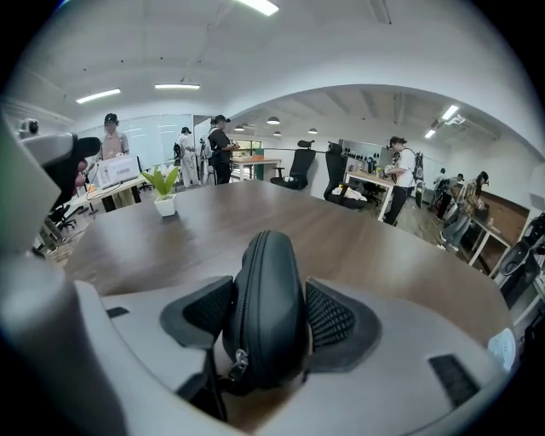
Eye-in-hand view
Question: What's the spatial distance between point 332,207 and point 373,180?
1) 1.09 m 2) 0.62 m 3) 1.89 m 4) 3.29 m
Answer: 3

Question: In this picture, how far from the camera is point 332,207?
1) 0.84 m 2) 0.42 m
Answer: 2

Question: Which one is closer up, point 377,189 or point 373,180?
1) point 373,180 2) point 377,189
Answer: 1

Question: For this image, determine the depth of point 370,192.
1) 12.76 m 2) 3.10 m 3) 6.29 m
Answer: 2

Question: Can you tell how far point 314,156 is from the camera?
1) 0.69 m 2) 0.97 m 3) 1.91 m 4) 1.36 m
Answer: 3

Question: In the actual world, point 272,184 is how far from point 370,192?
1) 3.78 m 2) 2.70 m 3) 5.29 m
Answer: 1

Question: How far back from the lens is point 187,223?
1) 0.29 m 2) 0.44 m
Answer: 1

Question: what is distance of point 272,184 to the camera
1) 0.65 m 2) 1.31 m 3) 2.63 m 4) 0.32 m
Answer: 1

